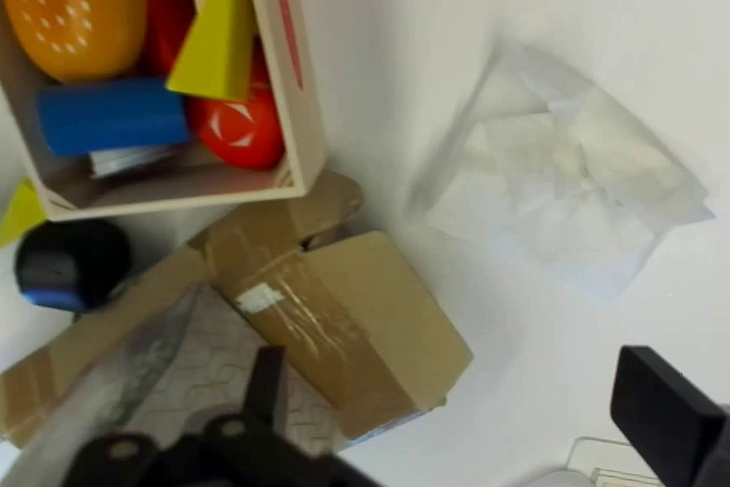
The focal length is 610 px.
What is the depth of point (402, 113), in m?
0.301
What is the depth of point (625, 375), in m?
0.148
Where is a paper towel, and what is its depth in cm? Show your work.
Pixel: (561, 175)
Endpoints: (456, 120), (659, 241)
Apparent size = √((659 - 456)² + (241 - 120)²) = 236 px
Actual size ≈ 12.2 cm
Distance from the camera = focal length · actual size / apparent size = 610 · 12.2 / 236 = 31.5 cm
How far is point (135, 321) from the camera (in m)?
0.336
